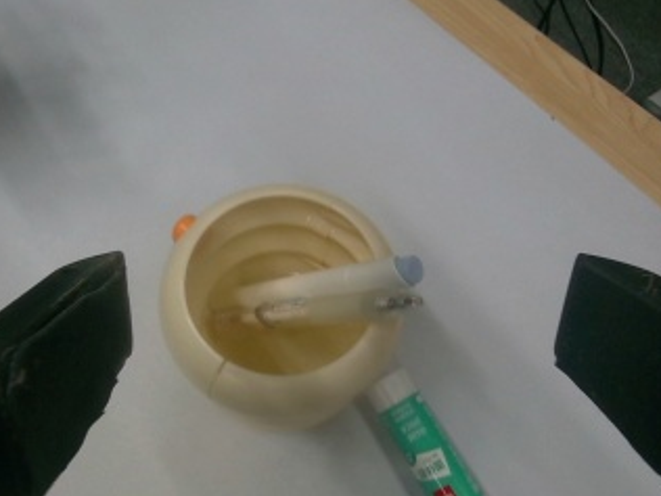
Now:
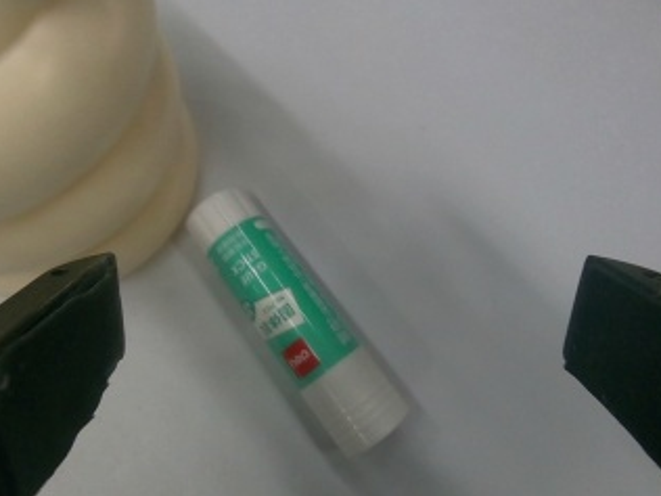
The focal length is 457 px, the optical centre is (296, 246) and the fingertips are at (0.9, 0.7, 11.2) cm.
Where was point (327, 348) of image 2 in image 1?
[466, 494]
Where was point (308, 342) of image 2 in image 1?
[453, 488]
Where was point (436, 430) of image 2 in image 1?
out of view
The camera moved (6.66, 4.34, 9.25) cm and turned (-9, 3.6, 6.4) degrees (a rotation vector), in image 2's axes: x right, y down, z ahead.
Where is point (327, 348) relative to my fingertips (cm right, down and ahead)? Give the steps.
Same point in image 1: (466, 494)
Lens distortion: small
Corrected for the turn = (466, 494) rotated by (9, -3.6, -6.4) degrees = (445, 387)
Disparity in x = 445 - 327 = 118 px
Pixels from centre = 445 - 296 = 149 px
Depth = (focal length × move right - pixels from centre × move ahead) / disparity = (457 × 6.66 - 149 × 9.25) / 118 = (3043.62 - 1378.25) / 118 = 1665.37 / 118 = 14.1 cm
Right of the camera = (x - centre x) × depth / focal length = (327 - 296) × 14.1 / 457 = 1.0 cm
Down from the camera = (y - centre y) × depth / focal length = (348 - 246) × 14.1 / 457 = 3.1 cm
Offset = (right, down, depth) - fingertips = (1.0, 3.1, 14.1) - (0.9, 0.7, 11.2) = (0.1, 2.4, 2.9) cm
Between the fingers? no
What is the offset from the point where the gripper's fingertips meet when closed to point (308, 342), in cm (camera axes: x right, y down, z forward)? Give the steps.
Same point in image 1: (453, 488)
Lens distortion: small
Corrected for the turn = (453, 488) rotated by (9, -3.6, -6.4) degrees = (433, 383)
Disparity in x = 433 - 308 = 125 px
Pixels from centre = 433 - 296 = 137 px
Depth = (focal length × move right - pixels from centre × move ahead) / disparity = (457 × 6.66 - 137 × 9.25) / 125 = (3043.62 - 1267.25) / 125 = 1776.37 / 125 = 14.2 cm
Right of the camera = (x - centre x) × depth / focal length = (308 - 296) × 14.2 / 457 = 0.4 cm
Down from the camera = (y - centre y) × depth / focal length = (342 - 246) × 14.2 / 457 = 3.0 cm
Offset = (right, down, depth) - fingertips = (0.4, 3.0, 14.2) - (0.9, 0.7, 11.2) = (-0.5, 2.3, 3.0) cm
Between the fingers? no
